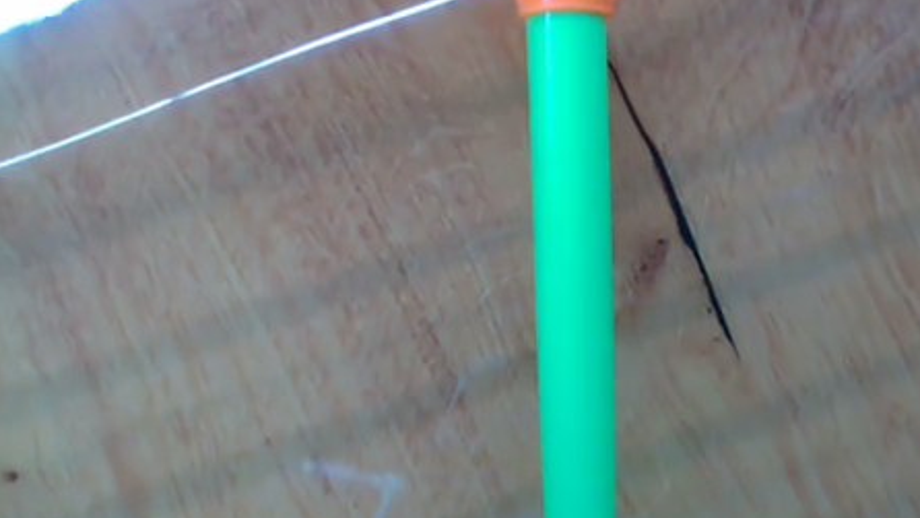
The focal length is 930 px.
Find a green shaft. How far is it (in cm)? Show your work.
Pixel: (564, 34)
Endpoints: (537, 308), (612, 306)
Size in the image = √((612 − 537)² + (308 − 306)²) = 75 px
Actual size ≈ 1.2 cm
Depth = focal length × actual size ÷ size in the image = 930 × 1.2 ÷ 75 = 14.9 cm
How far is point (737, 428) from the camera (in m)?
0.282
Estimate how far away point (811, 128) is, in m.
0.284
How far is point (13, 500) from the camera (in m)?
0.266
